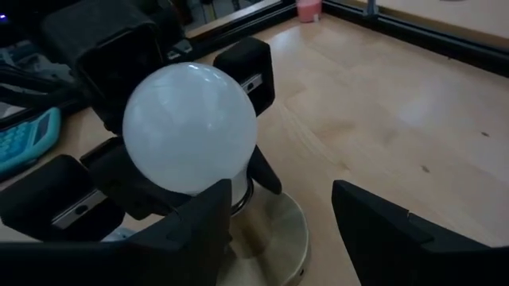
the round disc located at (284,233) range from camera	8.0 inches
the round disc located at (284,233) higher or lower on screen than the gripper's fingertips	lower
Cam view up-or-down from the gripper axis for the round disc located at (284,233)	down
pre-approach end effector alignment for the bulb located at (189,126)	1.5 inches to the left, 1.0 inches up
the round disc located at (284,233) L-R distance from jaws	0.4 inches to the right
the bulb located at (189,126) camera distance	4.2 inches
